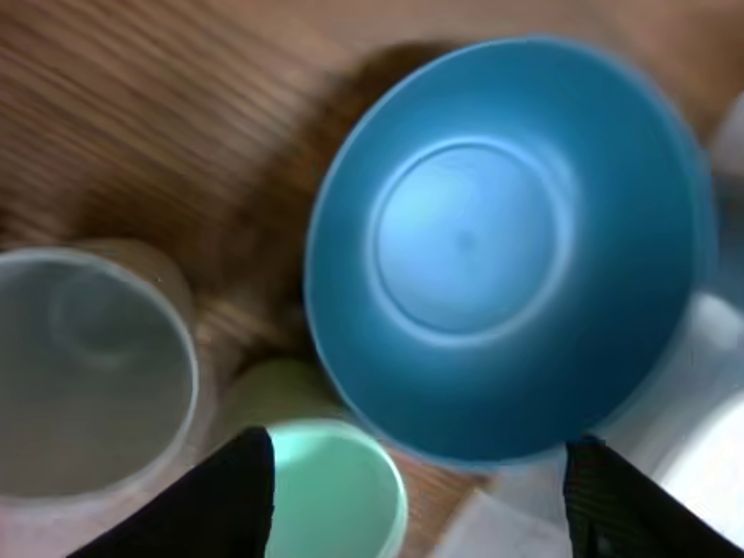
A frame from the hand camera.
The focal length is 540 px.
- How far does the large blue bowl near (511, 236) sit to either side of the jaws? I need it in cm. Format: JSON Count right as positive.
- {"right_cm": 4.4}
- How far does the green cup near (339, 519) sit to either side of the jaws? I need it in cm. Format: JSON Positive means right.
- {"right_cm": -3.3}
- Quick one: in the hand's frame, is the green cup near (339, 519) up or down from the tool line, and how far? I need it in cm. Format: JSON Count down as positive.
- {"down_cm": 11.4}
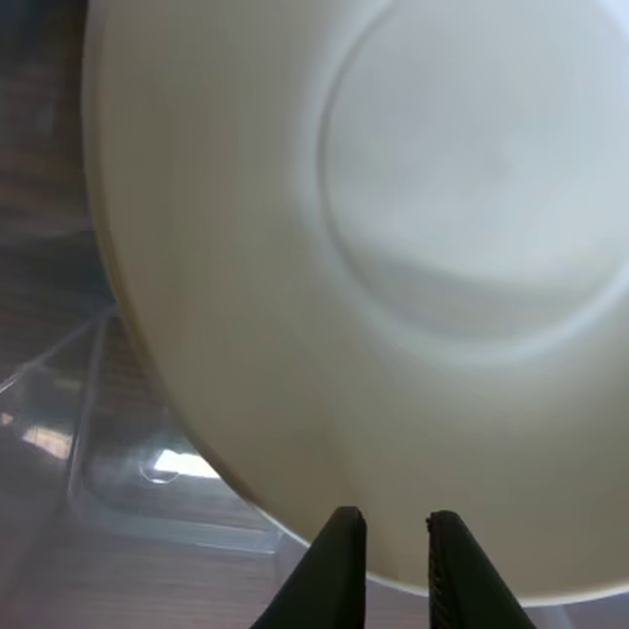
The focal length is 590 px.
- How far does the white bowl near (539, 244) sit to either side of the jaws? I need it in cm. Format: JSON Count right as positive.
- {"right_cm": 4.1}
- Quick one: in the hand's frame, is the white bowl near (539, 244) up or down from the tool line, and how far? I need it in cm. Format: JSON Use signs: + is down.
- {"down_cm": -1.8}
